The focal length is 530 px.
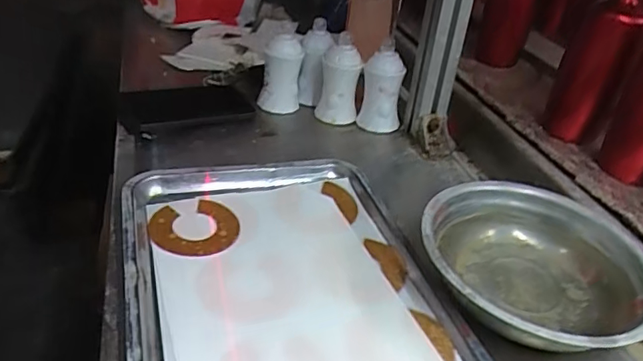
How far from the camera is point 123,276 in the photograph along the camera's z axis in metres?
0.430

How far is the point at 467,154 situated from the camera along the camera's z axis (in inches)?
29.50

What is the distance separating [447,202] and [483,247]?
5.7 centimetres

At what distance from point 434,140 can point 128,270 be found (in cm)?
42.9

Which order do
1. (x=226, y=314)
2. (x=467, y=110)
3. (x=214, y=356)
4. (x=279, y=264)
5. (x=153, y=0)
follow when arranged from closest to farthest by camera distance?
(x=214, y=356)
(x=226, y=314)
(x=279, y=264)
(x=467, y=110)
(x=153, y=0)

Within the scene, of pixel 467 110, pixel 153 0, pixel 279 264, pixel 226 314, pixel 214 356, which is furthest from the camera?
pixel 153 0

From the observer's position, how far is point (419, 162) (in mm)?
690

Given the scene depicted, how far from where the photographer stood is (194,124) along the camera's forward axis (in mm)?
681

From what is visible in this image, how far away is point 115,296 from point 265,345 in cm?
12.9

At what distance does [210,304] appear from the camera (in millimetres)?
437

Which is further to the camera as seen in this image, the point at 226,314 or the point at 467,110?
the point at 467,110

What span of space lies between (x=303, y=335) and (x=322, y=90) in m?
0.418

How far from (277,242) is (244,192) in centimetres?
8.5

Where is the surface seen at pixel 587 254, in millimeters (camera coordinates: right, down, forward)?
(248, 68, 489)

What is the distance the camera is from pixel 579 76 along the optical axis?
68.5cm

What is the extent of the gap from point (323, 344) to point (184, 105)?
437 millimetres

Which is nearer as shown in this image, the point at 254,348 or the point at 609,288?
the point at 254,348

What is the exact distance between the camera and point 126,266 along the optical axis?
0.434m

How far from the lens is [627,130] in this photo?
2.077ft

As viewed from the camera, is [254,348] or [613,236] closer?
[254,348]

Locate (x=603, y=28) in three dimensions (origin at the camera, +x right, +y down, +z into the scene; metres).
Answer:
(0.348, -0.188, 0.648)

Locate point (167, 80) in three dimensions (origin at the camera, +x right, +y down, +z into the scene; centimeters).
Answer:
(-25.4, -16.5, 86.6)

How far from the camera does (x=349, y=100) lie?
2.434 ft
